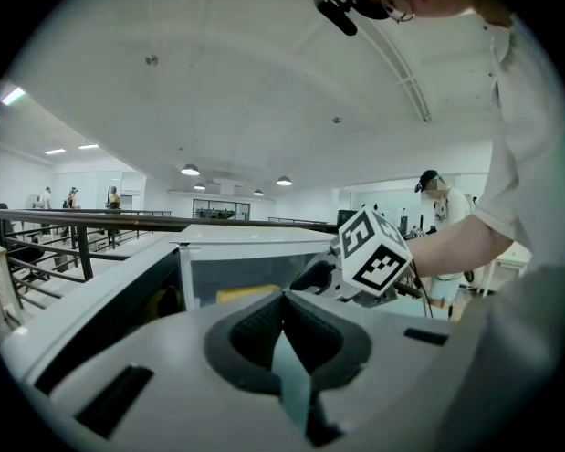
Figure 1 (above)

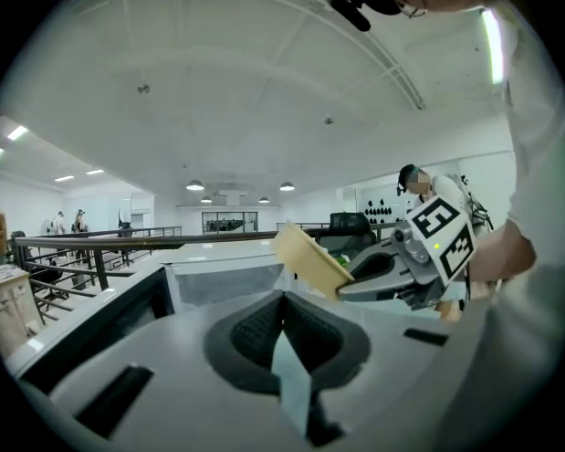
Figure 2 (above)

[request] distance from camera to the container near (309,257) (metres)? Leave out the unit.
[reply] 0.2
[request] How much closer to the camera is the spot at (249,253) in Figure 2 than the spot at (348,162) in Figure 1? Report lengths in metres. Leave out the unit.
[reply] 3.1
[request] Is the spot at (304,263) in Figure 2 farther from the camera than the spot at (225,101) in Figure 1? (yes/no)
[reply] no
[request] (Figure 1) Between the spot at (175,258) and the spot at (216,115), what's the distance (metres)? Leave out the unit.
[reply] 3.9
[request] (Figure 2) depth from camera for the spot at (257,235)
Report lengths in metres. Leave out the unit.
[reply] 0.9
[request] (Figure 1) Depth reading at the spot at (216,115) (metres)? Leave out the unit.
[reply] 2.6
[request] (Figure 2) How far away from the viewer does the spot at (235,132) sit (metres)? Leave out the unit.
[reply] 3.1
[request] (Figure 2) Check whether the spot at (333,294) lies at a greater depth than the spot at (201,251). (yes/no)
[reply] no
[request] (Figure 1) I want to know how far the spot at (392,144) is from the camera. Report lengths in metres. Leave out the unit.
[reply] 2.4
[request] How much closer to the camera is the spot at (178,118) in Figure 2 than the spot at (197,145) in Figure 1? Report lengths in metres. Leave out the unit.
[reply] 1.4
